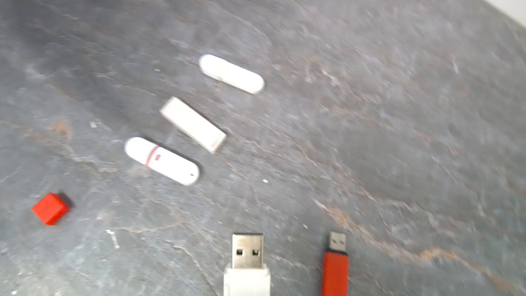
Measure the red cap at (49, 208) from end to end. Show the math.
Physical size ≈ 1.8 cm
Edges: (41, 199), (59, 219)
Size in pixels = √((59 - 41)² + (219 - 199)²) = 27 px
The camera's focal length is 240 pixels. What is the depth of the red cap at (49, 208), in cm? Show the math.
Distance = focal length × physical size / size in pixels = 240 × 1.8 / 27 = 16.0 cm
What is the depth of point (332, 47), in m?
0.24
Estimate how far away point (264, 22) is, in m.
0.24
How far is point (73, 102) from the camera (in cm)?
20.3
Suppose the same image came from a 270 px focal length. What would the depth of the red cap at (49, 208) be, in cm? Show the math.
Distance = focal length × physical size / size in pixels = 270 × 1.8 / 27 = 18.0 cm
